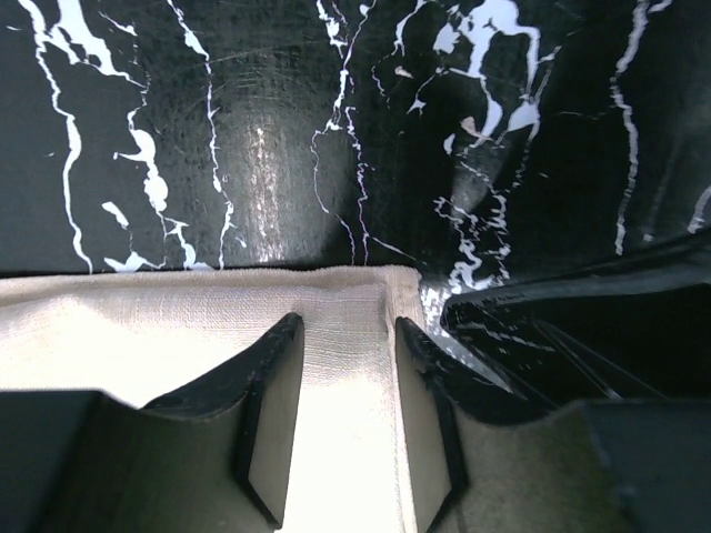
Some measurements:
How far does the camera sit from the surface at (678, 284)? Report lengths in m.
0.080 m

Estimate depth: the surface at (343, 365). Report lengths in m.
0.157 m

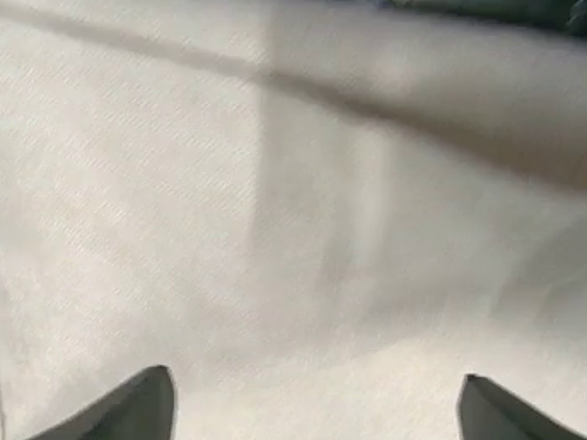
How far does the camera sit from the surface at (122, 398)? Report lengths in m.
0.124 m

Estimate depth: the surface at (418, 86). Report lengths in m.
0.149 m

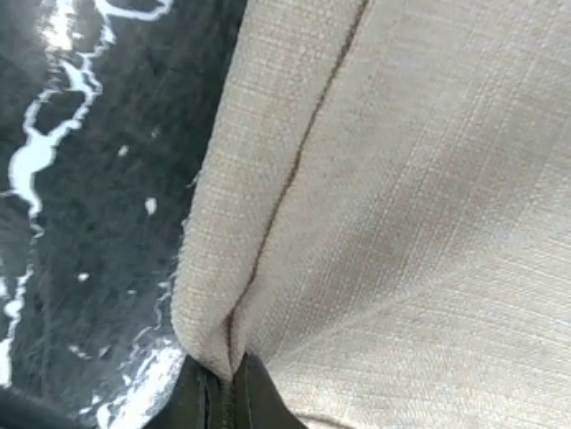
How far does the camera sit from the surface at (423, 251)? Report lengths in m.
0.152 m

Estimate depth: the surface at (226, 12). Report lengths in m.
0.139 m

